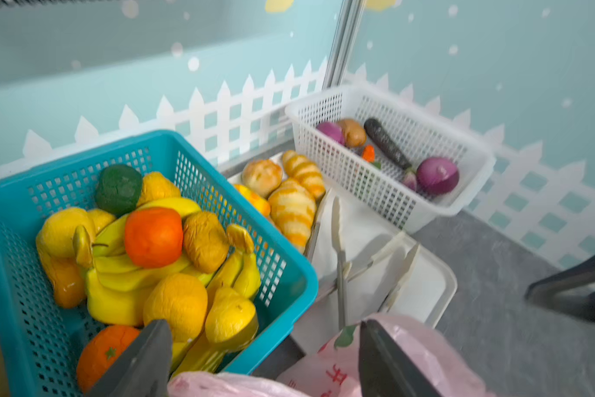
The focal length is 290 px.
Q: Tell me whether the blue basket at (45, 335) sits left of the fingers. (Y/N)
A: Y
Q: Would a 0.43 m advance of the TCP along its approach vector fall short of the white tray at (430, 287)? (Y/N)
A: N
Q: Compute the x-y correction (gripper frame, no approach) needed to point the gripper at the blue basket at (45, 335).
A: 0.209 m left and 0.172 m down
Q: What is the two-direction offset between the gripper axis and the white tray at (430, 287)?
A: 0.262 m right and 0.258 m down
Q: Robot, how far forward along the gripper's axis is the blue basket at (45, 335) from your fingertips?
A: 0.127 m
